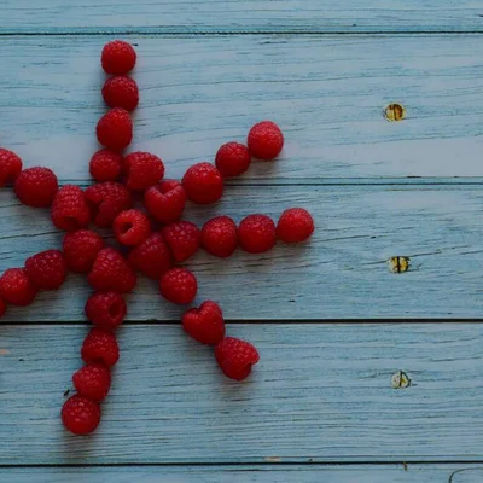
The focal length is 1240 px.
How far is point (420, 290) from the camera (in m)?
0.66
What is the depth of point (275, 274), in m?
0.66
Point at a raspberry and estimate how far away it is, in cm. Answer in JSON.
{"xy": [111, 272], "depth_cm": 63.3}
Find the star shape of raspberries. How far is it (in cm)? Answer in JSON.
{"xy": [132, 232], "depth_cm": 63.2}
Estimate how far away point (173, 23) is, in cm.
67.2
